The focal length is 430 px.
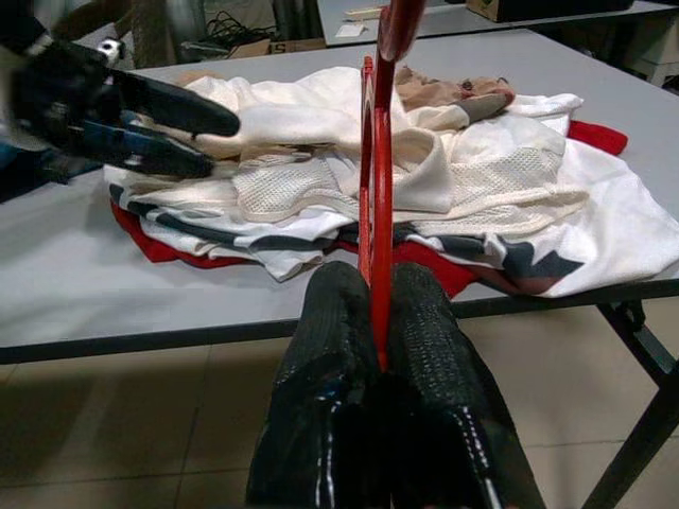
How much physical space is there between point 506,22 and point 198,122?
849 mm

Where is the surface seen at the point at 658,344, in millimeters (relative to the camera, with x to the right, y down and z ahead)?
(373, 108, 497)

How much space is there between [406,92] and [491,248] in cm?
23.8

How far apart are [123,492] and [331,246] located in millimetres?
938

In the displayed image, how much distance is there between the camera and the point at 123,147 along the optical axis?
241 mm

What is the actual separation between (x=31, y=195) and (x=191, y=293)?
266 millimetres

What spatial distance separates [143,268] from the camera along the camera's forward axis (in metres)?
0.314

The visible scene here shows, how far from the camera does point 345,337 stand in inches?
2.48

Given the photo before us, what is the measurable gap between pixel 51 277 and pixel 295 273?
0.186m

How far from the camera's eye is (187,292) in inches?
11.40

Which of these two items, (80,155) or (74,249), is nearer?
(80,155)

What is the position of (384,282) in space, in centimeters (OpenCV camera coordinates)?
(0.8, 0.5, 7.5)

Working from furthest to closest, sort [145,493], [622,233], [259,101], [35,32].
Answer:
1. [145,493]
2. [259,101]
3. [622,233]
4. [35,32]

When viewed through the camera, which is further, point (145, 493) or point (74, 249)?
point (145, 493)

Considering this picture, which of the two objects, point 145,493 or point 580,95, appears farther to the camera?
point 145,493

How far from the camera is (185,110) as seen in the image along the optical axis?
29.3 cm

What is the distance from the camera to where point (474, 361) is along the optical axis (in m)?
0.063

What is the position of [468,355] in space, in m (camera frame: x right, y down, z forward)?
(0.019, 0.015, 0.062)

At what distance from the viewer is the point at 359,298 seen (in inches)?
2.96

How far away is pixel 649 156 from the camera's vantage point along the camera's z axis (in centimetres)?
39.4

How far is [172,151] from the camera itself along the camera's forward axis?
0.809 ft

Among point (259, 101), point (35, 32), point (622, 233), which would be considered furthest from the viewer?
point (259, 101)
